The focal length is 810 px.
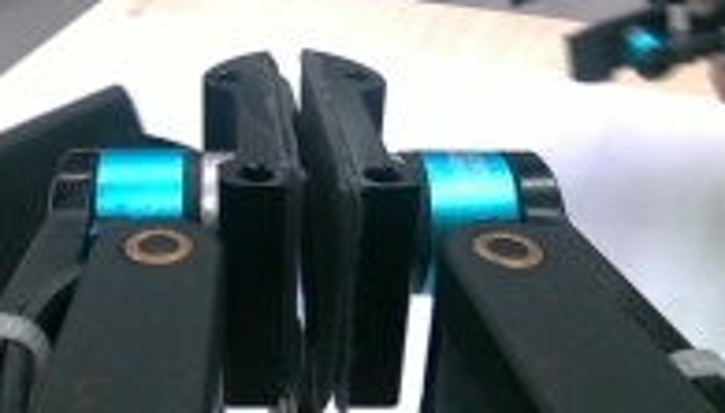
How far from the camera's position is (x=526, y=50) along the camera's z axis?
574 mm

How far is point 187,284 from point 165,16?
608mm

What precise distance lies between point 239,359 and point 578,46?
0.280 m

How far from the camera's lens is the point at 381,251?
0.282 ft

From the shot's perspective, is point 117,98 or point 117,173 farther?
point 117,98

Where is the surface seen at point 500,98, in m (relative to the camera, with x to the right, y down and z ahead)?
(0.083, -0.069, 0.523)

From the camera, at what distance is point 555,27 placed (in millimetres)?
604

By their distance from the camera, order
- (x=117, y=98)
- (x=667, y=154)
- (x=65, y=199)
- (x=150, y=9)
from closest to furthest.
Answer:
1. (x=65, y=199)
2. (x=117, y=98)
3. (x=667, y=154)
4. (x=150, y=9)

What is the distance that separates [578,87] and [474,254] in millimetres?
480

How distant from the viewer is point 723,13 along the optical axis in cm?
33.2

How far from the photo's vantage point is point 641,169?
0.469 metres

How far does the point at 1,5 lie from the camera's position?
6.761 ft

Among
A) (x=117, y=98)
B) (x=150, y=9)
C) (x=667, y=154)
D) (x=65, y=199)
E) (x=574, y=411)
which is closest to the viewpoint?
(x=574, y=411)

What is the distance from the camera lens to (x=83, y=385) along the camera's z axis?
56mm

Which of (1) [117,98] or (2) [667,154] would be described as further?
(2) [667,154]

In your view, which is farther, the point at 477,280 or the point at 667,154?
the point at 667,154

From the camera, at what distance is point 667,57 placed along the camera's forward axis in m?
0.333

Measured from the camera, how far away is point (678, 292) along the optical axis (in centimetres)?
39.9

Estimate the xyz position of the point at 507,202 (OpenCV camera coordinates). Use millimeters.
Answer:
(15, -1, 90)

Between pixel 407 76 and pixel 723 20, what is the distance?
0.787ft

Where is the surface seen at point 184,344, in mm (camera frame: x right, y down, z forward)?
(-14, 11, 62)

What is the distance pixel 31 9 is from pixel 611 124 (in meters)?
1.906
